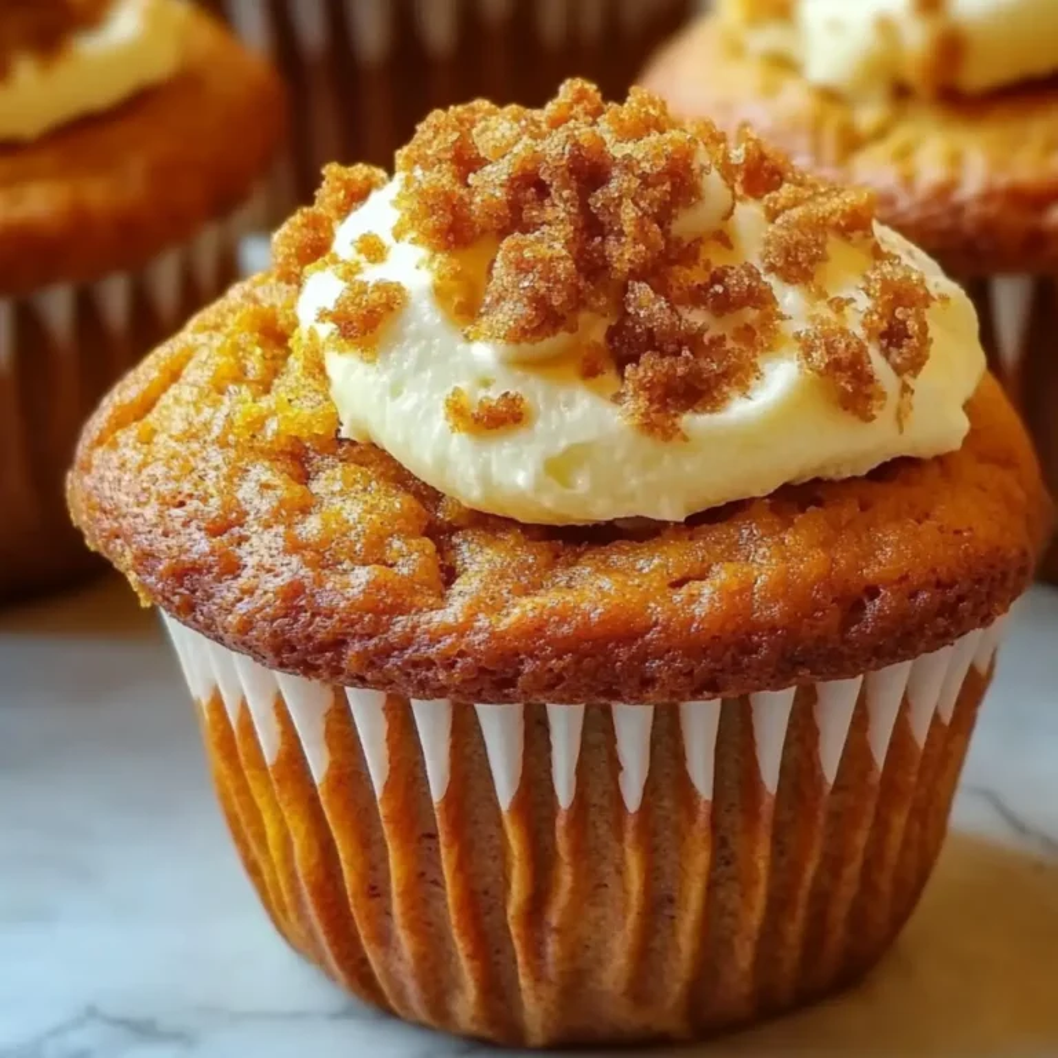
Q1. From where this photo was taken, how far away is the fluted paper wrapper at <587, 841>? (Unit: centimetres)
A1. It's about 22 cm away.

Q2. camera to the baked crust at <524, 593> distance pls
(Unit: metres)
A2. Estimated at 0.20 m.

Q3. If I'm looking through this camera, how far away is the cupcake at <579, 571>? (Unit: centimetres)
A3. That's 21 cm.

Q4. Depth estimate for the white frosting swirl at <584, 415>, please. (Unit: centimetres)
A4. Estimated at 21 cm.

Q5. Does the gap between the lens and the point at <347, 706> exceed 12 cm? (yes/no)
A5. yes

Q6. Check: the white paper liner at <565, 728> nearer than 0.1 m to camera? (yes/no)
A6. no

